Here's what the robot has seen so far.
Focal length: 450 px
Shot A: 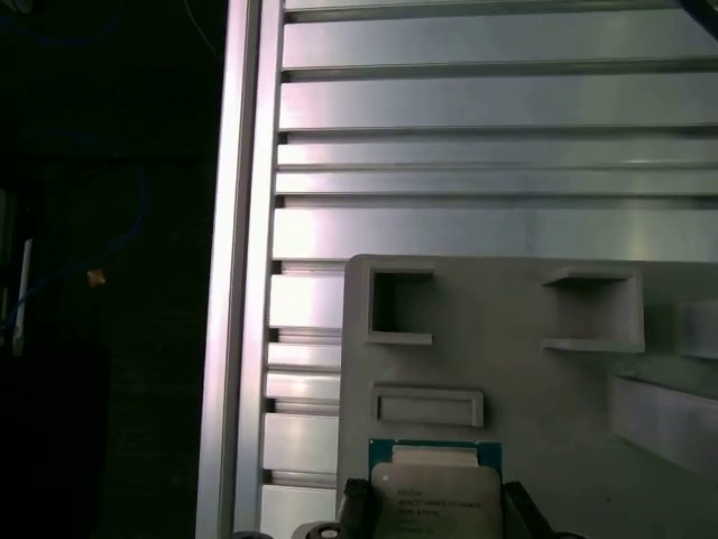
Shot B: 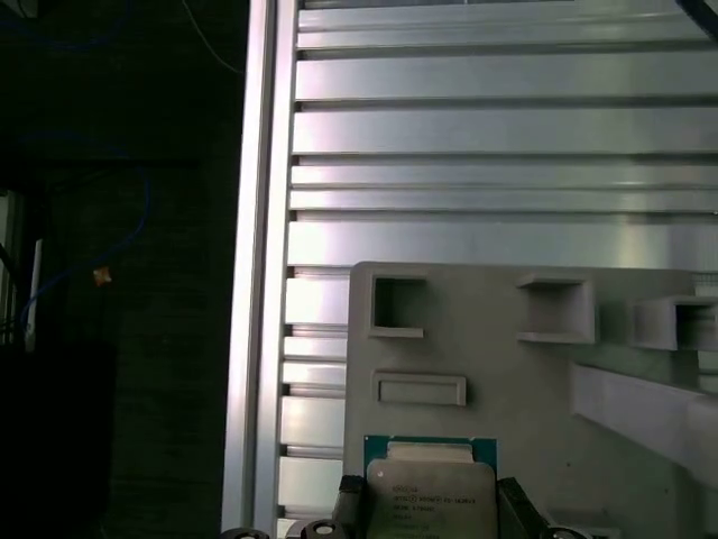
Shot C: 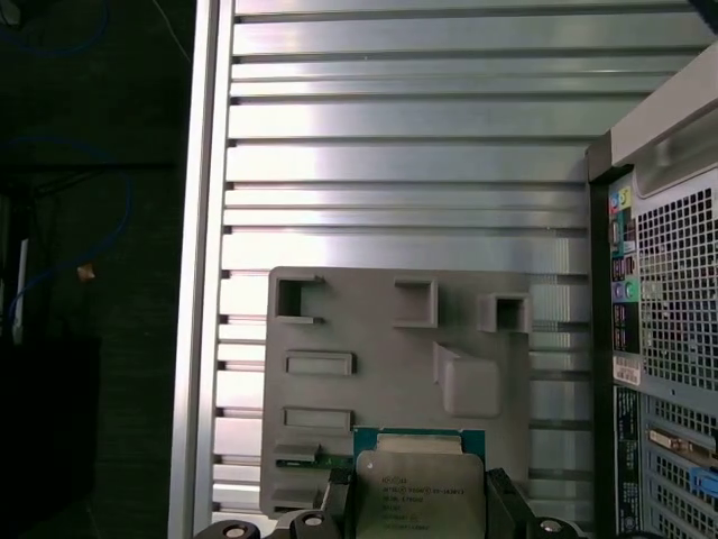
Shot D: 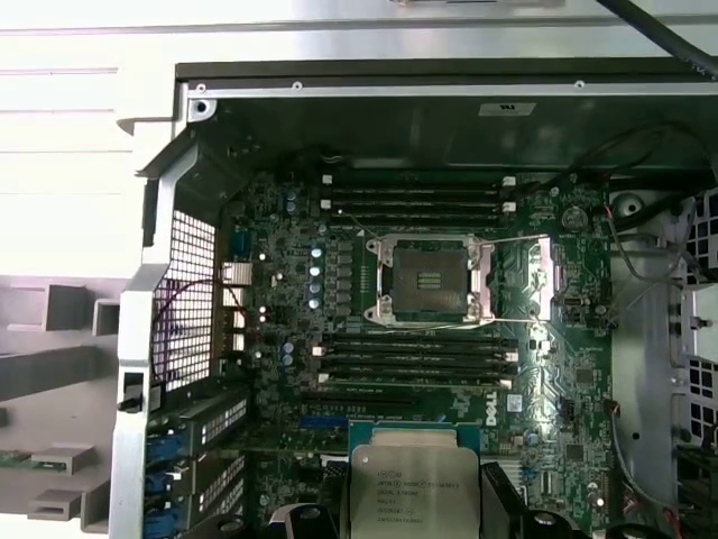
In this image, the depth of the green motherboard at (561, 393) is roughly 34.8 centimetres.
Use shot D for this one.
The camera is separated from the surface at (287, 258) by 36.7 centimetres.
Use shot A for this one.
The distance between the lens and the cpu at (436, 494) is 12.4 centimetres.
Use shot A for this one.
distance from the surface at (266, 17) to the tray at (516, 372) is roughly 26.2 centimetres
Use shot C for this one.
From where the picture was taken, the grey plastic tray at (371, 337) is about 36.5 centimetres away.
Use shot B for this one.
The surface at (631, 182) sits 28.6 centimetres from the camera.
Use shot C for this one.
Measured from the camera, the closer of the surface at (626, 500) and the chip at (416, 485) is the chip at (416, 485).
